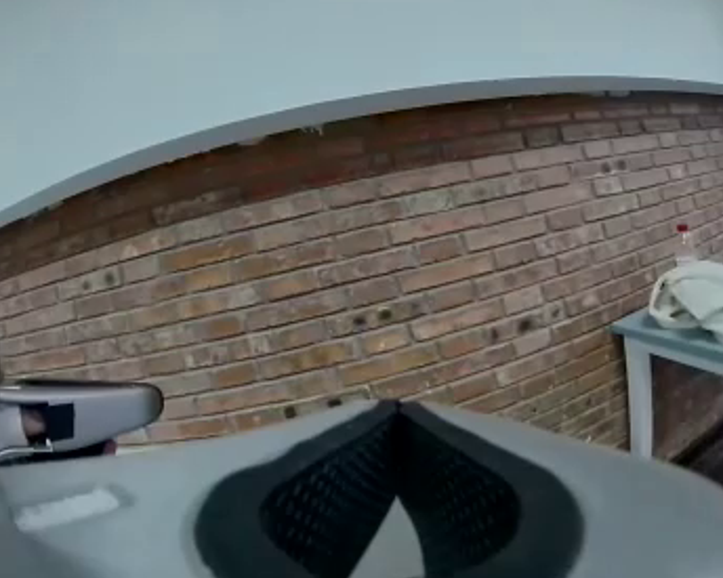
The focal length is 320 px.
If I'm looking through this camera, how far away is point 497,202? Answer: 72 cm.
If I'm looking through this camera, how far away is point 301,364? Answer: 75 cm.
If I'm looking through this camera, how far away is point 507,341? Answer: 76 cm.
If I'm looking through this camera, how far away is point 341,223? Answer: 72 cm.
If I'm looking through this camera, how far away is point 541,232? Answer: 73 cm.
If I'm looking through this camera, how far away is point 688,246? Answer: 68 cm.
